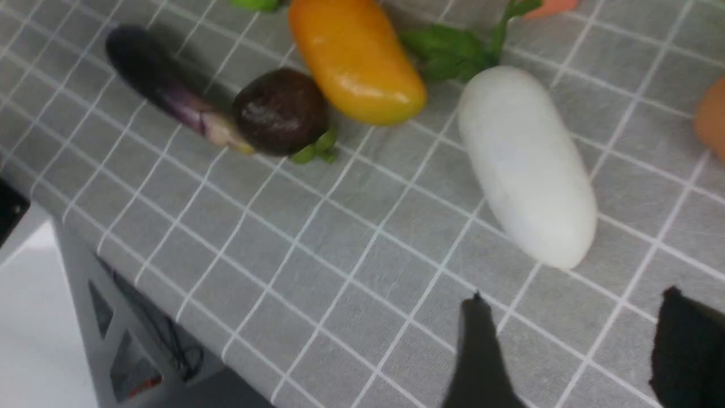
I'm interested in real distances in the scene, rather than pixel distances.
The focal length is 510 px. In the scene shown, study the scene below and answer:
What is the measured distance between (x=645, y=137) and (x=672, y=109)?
2.4cm

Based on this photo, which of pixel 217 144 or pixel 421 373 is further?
pixel 217 144

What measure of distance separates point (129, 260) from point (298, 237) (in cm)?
14.6

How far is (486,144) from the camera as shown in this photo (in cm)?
31.2

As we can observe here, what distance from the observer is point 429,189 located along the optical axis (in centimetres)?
35.0

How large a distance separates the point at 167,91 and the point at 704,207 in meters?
0.379

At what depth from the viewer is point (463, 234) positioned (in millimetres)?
334

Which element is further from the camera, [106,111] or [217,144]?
[106,111]

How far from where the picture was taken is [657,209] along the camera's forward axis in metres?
0.304

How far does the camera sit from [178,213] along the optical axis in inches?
16.01

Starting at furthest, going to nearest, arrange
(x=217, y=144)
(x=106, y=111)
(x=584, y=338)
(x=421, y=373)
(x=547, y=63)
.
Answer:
(x=106, y=111) > (x=217, y=144) > (x=547, y=63) > (x=421, y=373) > (x=584, y=338)

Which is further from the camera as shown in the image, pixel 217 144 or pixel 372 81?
pixel 217 144

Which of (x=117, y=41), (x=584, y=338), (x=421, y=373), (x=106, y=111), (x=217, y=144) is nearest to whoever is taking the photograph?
(x=584, y=338)

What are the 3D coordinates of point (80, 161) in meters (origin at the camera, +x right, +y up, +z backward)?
(-0.258, 0.045, -0.454)

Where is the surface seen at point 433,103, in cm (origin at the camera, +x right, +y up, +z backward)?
(4.2, 7.8, -36.7)

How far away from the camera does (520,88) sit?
1.039 ft

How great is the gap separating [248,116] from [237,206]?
0.079 metres

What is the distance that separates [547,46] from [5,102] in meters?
0.507

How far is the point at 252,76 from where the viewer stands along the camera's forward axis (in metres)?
0.422

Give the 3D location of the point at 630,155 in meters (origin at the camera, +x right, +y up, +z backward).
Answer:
(0.158, 0.036, -0.317)

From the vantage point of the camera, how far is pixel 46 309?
412 mm

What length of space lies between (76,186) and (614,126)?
42.9cm

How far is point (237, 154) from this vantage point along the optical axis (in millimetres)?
404
